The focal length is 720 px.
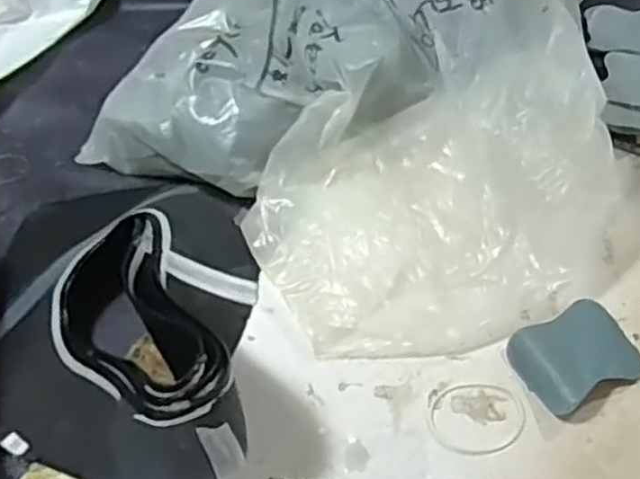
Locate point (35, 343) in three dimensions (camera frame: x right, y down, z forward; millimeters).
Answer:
(-166, 64, 481)

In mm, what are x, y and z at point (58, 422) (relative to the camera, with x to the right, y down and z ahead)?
(-139, 102, 432)

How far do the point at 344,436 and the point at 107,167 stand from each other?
0.291m

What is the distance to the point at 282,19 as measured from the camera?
557 millimetres

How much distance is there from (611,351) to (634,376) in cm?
2.0

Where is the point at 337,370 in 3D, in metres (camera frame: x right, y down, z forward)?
(0.013, 0.078, 0.432)

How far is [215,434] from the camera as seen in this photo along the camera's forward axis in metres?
0.351

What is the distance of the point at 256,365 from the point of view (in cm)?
44.3

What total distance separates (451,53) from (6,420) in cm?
35.1

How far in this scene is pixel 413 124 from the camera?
51.3cm

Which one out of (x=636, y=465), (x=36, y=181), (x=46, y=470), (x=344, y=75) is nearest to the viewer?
(x=636, y=465)

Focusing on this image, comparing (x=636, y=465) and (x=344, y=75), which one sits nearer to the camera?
(x=636, y=465)

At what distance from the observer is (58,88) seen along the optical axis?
0.636 meters

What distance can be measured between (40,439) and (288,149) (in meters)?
0.227

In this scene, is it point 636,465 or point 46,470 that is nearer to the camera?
point 636,465

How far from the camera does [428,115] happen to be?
51.4 centimetres

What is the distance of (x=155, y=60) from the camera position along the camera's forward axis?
55.4 cm

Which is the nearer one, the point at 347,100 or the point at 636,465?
the point at 636,465

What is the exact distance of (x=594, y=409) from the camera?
390mm

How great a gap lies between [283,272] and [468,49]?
19.6 centimetres

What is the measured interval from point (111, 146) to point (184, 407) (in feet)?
0.875

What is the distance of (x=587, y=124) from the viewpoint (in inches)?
16.59

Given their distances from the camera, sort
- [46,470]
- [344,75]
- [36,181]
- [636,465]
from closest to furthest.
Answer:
[636,465]
[46,470]
[344,75]
[36,181]
